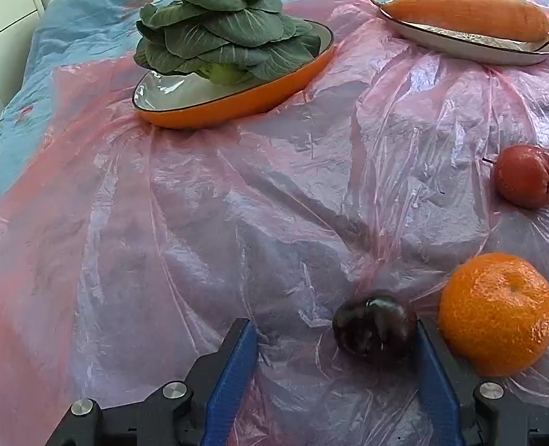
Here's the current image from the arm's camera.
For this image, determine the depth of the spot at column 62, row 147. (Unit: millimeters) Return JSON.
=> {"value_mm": 246}
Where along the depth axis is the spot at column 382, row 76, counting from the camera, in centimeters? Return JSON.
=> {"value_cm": 19.5}
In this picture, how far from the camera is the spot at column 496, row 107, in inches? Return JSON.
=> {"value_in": 6.4}
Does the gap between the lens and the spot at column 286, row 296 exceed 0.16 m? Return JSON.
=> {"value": false}
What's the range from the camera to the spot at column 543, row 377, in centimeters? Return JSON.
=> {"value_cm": 8.2}
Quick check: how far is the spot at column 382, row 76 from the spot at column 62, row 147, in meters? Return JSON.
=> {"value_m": 0.265}
